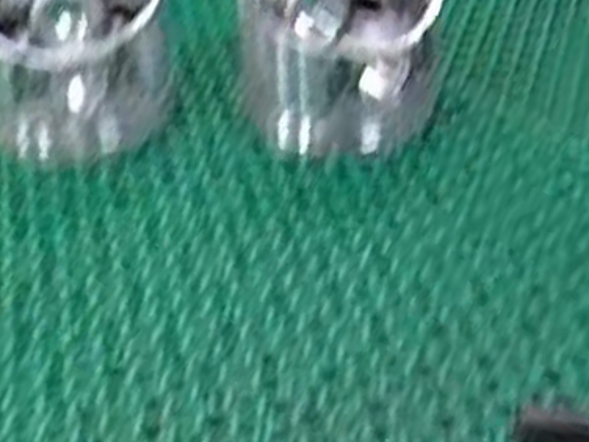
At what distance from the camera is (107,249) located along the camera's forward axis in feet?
1.50

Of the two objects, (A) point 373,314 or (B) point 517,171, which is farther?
(B) point 517,171

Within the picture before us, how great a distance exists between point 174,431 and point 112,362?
39 mm

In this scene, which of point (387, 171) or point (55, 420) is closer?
point (55, 420)

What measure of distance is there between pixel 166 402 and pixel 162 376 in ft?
0.04

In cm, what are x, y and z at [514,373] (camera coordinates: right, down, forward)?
(7.5, 5.2, 40.2)

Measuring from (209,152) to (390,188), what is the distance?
0.08 meters

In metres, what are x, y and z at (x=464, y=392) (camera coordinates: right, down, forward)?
(0.056, 0.057, 0.393)

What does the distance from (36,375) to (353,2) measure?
225mm

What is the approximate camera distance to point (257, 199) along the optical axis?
475 mm

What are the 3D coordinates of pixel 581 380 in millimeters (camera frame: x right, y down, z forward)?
(97, 54, 399)

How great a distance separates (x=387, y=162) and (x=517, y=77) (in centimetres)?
9.0

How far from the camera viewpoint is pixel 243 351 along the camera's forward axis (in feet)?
1.35

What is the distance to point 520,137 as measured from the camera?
0.50m

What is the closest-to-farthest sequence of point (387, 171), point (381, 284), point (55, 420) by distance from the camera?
point (55, 420), point (381, 284), point (387, 171)

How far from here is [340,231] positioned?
0.46 m

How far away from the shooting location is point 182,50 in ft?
1.89

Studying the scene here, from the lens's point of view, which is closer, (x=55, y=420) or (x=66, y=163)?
(x=55, y=420)

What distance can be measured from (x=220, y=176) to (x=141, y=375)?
0.11 m

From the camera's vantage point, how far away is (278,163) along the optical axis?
0.49m

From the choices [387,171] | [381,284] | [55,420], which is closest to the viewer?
[55,420]

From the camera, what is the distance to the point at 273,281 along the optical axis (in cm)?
43.9

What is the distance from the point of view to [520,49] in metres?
0.56
